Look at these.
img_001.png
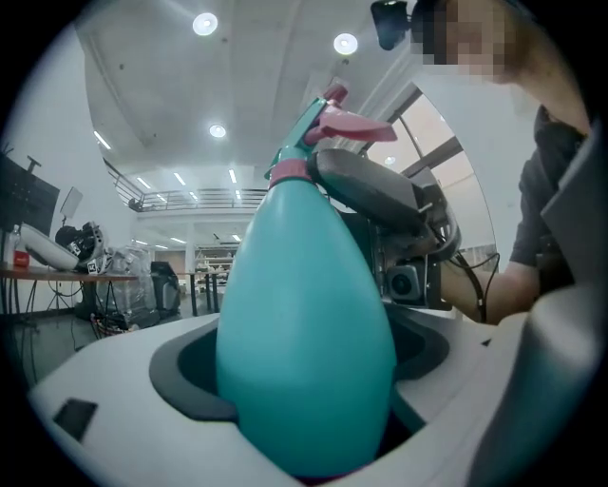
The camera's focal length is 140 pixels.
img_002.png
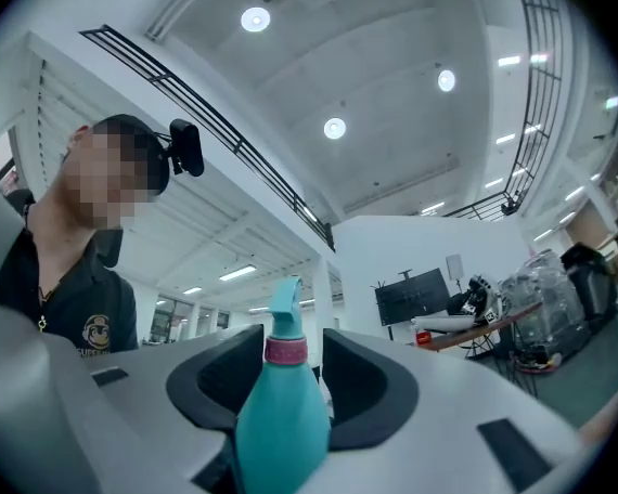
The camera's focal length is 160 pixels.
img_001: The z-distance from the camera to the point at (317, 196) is 7.5 centimeters.
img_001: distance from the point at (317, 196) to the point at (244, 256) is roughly 4.8 centimeters
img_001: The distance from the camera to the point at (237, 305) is 5.1 centimeters.
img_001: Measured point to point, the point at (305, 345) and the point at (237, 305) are 3.0 centimeters apart.
